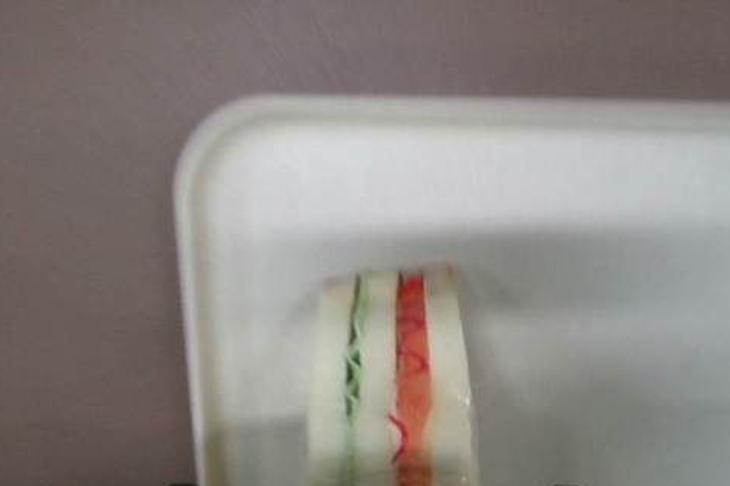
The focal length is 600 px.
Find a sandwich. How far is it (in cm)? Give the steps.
Position in the image: (392, 451)
Edges: (309, 466), (475, 466)
Size in the image = 475 - 309 = 166 px
Real size ≈ 4.7 cm
Depth = focal length · real size / size in the image = 600 · 4.7 / 166 = 17.0 cm
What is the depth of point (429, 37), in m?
0.20
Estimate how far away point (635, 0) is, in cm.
20.1
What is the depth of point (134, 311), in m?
0.22
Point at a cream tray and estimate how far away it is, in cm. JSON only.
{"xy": [698, 312], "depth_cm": 22.6}
